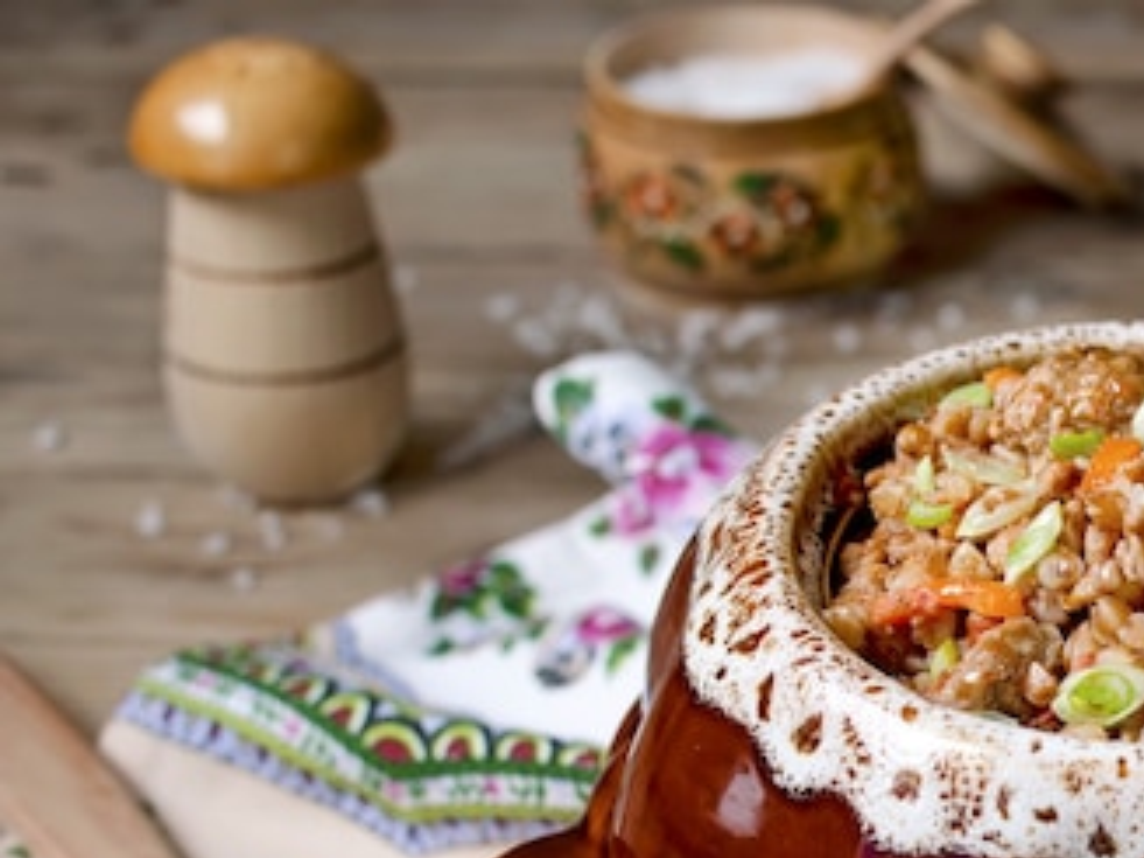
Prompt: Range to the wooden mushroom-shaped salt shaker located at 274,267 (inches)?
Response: I'd say 27.8 in.

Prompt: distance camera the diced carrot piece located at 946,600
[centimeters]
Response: The depth is 49.9 cm.

